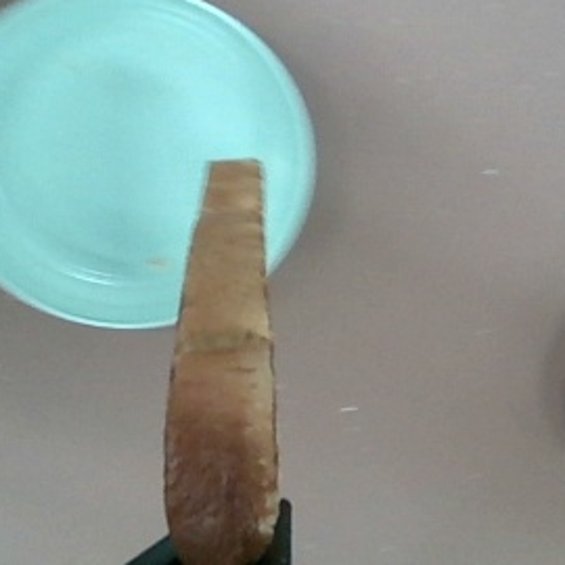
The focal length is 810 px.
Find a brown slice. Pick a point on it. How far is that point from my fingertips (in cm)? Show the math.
Where the fingertips would meet: at (230, 546), depth ≈ 16.4 cm
Brown slice: at (220, 398), depth ≈ 13.3 cm
Forward = object depth - fingertip depth = 13.3 - 16.4 = -3.1 cm
Right of the fingertips ≈ 0.0 cm
Down from the fingertips ≈ -3.6 cm
Distance = √(forward² + right² + down²) = √((-3.1)² + 0.0² + (-3.6)²) = 4.8 cm
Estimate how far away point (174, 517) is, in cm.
12.8
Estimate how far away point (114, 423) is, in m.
0.549
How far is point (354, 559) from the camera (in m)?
0.637
